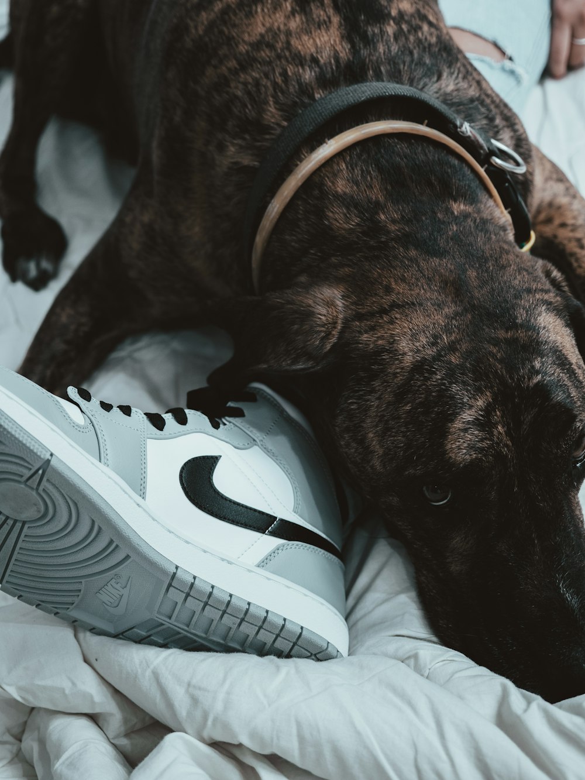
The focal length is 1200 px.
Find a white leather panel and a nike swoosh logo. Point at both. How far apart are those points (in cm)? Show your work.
White leather panel: pixel (224, 481), depth ~ 74.7 cm
Nike swoosh logo: pixel (238, 511), depth ~ 73.7 cm
Gap across the image ~ 2.0 cm
Depth gap = 74.7 - 73.7 = 1.0 cm
Straight-line distance = sqrt(gap across the image**2 + depth gap**2) = sqrt(2.0**2 + 1.0**2) = 2.2 cm
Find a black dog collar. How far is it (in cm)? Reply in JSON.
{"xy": [434, 119], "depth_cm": 83.4}
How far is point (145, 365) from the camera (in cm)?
95.6
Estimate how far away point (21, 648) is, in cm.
71.8
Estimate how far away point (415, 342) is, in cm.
73.1
